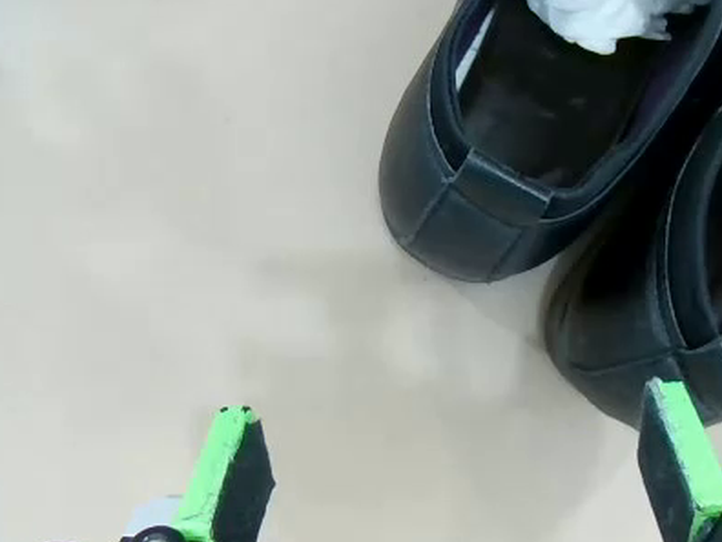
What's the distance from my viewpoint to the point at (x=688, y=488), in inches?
Approximately 3.7 inches.
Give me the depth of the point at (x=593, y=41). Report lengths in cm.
Roughly 22.0 centimeters from the viewpoint.
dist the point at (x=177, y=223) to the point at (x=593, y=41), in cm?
Around 17.0 centimeters.
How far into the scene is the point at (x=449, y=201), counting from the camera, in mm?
About 166 millimeters from the camera.
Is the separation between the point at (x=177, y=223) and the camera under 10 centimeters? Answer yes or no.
no
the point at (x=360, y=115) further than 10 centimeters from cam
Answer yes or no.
yes
